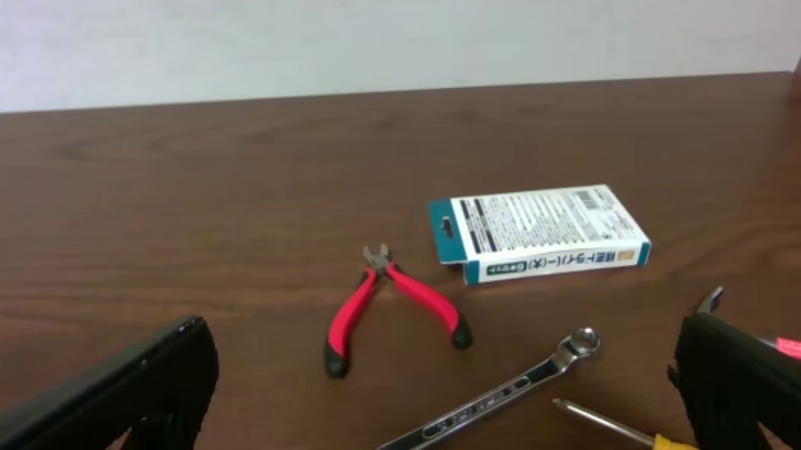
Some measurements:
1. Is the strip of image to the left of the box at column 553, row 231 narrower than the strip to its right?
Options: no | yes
no
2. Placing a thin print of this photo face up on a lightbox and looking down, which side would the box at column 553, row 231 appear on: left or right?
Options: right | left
right
